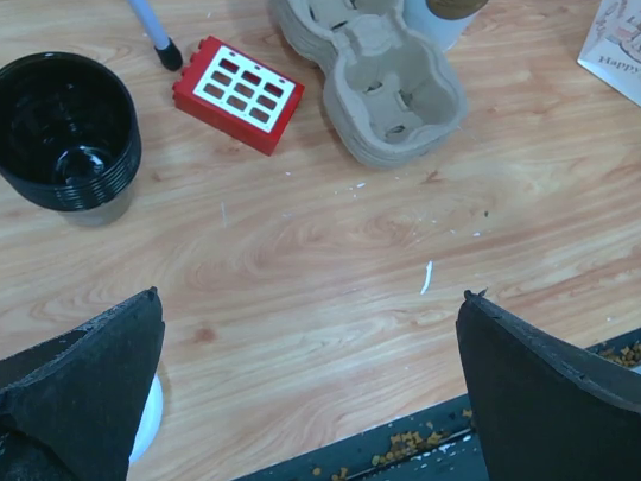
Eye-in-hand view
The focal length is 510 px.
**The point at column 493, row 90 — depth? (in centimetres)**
55.3 centimetres.

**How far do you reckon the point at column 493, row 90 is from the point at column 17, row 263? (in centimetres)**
Just about 48.5 centimetres.

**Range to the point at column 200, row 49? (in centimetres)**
45.2 centimetres or so.

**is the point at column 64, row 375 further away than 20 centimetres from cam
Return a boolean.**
False

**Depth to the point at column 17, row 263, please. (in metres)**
0.398 metres.

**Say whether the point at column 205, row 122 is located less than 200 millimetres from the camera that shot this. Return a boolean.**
False

